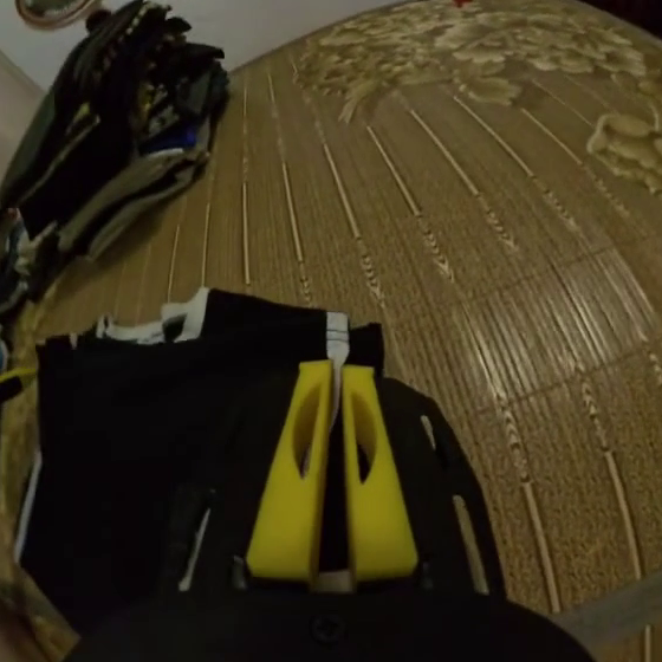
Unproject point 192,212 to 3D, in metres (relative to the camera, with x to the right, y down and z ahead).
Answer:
(-0.245, -0.218, 0.555)

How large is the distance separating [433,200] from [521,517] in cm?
33.5

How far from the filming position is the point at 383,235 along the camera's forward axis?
1.202 ft

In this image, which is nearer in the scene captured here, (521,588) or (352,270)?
(521,588)

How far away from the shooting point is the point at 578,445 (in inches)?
8.15

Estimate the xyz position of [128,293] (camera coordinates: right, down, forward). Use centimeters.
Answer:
(-34.9, -7.4, 51.8)

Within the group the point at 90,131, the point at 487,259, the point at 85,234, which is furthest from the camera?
the point at 85,234

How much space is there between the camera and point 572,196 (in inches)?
12.04

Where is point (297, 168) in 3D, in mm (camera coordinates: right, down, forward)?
(-51, -254, 492)

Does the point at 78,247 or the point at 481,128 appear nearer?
the point at 481,128

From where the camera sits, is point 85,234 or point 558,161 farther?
point 85,234

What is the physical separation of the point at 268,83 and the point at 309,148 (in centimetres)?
44.6

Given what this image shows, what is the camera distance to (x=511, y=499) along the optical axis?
20.8 cm

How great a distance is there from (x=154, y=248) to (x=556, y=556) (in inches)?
27.10

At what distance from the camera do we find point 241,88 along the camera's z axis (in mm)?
811

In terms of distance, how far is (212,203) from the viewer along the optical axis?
1.767 ft

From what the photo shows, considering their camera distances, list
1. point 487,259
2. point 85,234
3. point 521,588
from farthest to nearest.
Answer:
point 85,234
point 487,259
point 521,588

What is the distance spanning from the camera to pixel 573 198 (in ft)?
1.00

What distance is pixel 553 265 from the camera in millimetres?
282

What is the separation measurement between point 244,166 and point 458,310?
1.548ft

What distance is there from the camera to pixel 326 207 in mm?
422

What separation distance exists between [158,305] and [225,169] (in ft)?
0.98

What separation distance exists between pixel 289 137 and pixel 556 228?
46.4 cm
